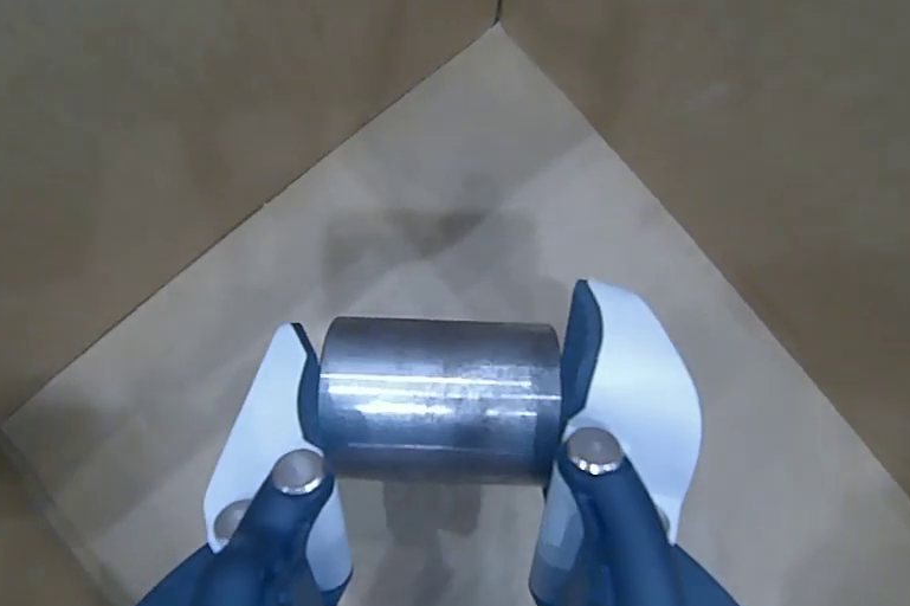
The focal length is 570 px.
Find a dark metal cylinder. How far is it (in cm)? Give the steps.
Pixel: (437, 397)
Endpoints: (428, 480), (433, 320)
Apparent size = sqrt((433 - 428)^2 + (480 - 320)^2) = 160 px
Physical size: about 3.2 cm
Distance from the camera = focal length * physical size / apparent size = 570 * 3.2 / 160 = 11.4 cm
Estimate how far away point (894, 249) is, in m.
0.15
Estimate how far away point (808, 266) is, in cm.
18.4
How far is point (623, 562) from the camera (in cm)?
7.3
